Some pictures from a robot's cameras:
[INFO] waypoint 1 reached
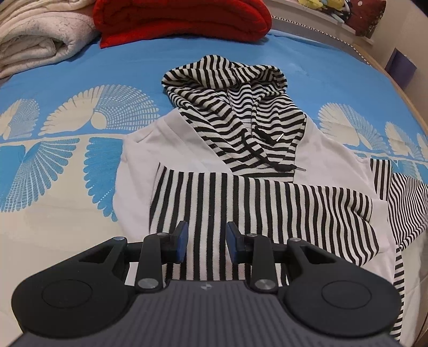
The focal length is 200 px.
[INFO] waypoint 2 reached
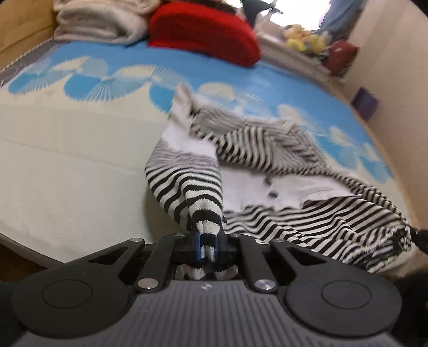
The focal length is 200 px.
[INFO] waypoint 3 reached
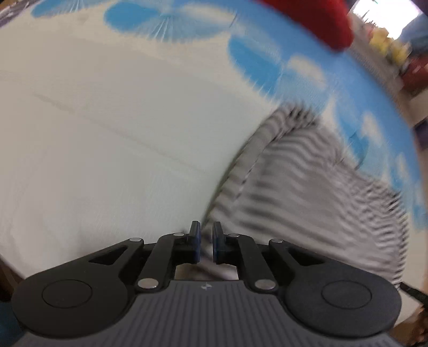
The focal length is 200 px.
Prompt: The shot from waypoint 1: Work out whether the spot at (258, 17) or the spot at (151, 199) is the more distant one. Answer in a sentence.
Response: That would be the spot at (258, 17).

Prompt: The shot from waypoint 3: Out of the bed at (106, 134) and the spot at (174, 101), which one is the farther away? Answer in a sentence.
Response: It's the spot at (174, 101).

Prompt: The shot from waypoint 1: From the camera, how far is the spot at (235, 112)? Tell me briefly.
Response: 368 mm.

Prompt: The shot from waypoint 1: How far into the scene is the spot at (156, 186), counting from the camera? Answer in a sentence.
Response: The camera is 273 mm from the spot at (156, 186).

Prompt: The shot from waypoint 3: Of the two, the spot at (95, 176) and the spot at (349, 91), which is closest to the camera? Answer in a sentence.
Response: The spot at (95, 176) is closer to the camera.

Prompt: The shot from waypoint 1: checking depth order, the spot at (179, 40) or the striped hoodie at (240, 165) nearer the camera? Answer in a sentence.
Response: That's the striped hoodie at (240, 165).

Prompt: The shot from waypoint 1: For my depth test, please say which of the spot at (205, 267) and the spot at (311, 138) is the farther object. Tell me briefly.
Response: Probably the spot at (311, 138).

